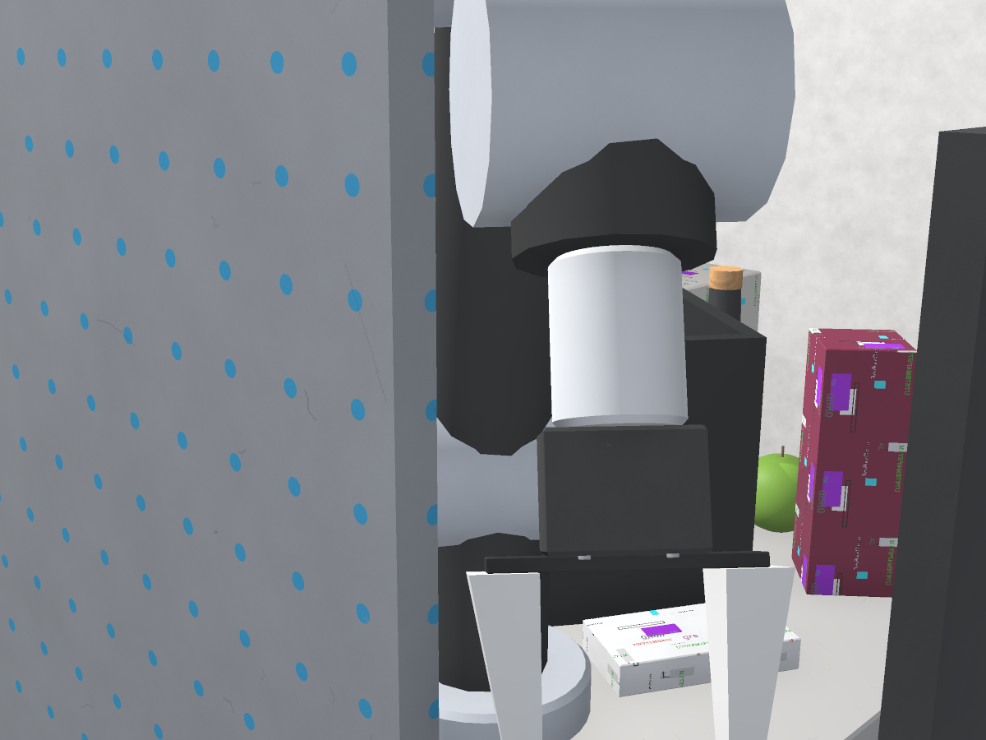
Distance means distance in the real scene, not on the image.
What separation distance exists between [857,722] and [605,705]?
0.540ft

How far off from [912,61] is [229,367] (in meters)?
3.13

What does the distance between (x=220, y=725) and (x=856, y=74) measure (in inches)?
123.96

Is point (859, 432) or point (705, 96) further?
point (859, 432)

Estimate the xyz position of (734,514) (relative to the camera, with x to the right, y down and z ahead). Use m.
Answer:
(0.185, 0.110, 0.916)

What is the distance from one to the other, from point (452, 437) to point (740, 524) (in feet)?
1.03

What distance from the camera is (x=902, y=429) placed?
926 mm

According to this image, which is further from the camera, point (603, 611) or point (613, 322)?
point (603, 611)

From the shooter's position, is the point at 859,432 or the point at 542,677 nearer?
the point at 542,677

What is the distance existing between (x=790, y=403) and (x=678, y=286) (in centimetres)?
325.9

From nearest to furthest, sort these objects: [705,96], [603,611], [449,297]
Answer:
[705,96] → [449,297] → [603,611]

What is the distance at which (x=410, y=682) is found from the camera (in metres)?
0.44

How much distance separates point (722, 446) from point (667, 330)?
0.46 m

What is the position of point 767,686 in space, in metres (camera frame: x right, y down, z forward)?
(0.103, 0.119, 0.450)

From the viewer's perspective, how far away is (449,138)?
23.99 inches

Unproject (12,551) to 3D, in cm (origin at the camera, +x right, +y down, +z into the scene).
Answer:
(-26.7, 10.1, 66.7)

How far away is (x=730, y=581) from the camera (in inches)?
17.71

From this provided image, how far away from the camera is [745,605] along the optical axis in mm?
450

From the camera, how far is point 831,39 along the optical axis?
3325 millimetres

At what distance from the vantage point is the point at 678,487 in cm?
45.9

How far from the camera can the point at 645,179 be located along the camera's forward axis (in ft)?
1.47

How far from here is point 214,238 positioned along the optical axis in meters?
0.47

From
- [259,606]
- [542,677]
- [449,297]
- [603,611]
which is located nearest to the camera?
[259,606]
